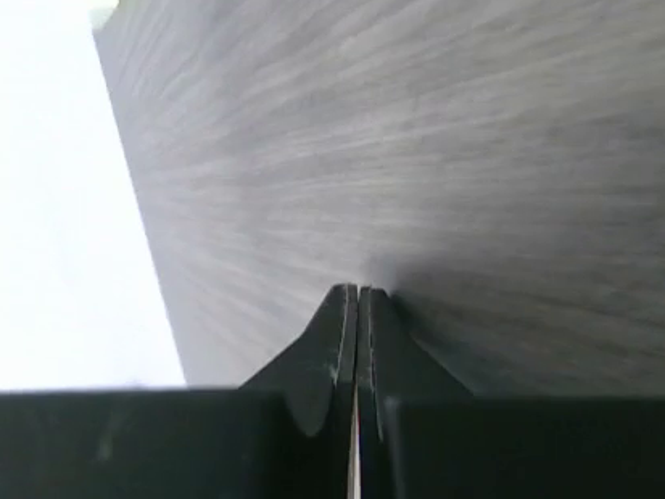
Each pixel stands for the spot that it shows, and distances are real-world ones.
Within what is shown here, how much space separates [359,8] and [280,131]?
0.07 m

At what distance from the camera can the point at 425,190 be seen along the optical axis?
0.12 meters

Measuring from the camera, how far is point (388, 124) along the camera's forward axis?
125 millimetres

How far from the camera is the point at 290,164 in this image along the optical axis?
0.18 m

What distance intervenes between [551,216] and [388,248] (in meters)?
0.06

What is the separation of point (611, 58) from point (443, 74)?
0.04 m

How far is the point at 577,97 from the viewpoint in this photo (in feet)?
0.26

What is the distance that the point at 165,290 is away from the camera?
23.42 inches

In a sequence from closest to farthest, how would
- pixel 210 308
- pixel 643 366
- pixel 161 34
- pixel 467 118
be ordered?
pixel 643 366 < pixel 467 118 < pixel 161 34 < pixel 210 308

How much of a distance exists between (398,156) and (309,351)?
4.5 cm

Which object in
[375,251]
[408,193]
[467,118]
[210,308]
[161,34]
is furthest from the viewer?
[210,308]

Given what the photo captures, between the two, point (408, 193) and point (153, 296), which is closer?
point (408, 193)

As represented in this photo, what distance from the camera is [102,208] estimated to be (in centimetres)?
67.7

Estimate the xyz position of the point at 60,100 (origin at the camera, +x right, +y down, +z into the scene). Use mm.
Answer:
(-276, -152, 653)

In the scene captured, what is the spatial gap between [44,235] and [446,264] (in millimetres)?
626

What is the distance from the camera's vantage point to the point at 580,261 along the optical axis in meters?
0.09

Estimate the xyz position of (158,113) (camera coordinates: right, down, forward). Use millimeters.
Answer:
(-103, -81, 378)

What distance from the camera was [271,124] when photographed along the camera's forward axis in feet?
0.63

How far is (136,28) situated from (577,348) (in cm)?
34.9

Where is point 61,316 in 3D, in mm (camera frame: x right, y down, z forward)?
(-281, 69, 675)

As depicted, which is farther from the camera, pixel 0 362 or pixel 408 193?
pixel 0 362

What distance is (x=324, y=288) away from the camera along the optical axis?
0.613 feet

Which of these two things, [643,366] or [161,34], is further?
[161,34]
